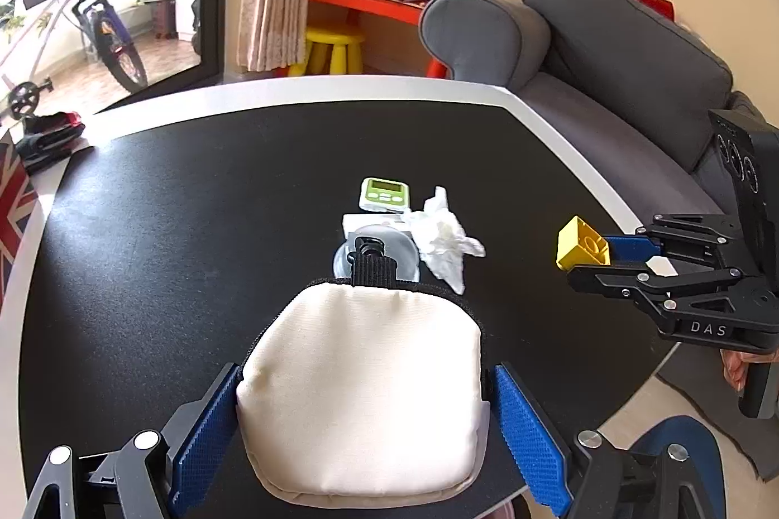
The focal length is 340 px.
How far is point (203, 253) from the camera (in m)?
0.23
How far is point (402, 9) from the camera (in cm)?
84.7
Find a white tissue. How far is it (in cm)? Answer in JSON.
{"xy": [440, 237], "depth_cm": 24.9}
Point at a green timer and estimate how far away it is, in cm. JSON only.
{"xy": [381, 194], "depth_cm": 28.2}
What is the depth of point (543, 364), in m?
0.23
